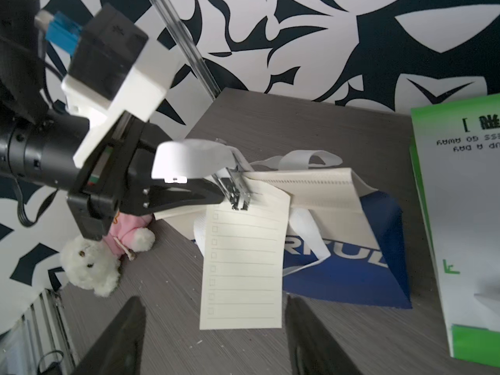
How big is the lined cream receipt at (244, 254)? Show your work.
Real span ≈ 11.7 cm
Edges: (239, 328), (250, 179)
Apparent span = √((250 − 239)² + (328 − 179)²) = 149 px
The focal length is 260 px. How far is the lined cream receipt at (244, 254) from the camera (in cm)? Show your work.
Distance = focal length × real span ÷ apparent span = 260 × 11.7 ÷ 149 = 20.4 cm
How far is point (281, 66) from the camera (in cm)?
60.5
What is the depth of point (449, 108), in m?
0.324
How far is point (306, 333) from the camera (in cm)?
7.4
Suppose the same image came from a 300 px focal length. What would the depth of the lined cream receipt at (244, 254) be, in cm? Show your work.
Distance = focal length × real span ÷ apparent span = 300 × 11.7 ÷ 149 = 23.6 cm
